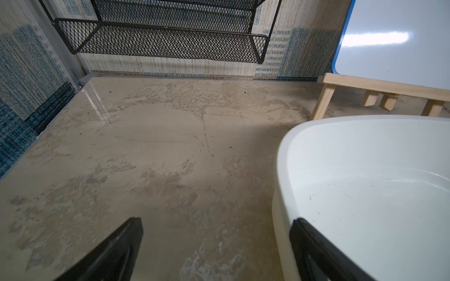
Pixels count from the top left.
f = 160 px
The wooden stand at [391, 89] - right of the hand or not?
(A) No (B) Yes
(B)
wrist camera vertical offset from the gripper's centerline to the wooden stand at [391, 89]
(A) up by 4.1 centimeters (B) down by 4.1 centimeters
(A)
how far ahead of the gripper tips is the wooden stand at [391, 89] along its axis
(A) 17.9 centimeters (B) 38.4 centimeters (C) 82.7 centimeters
(A)
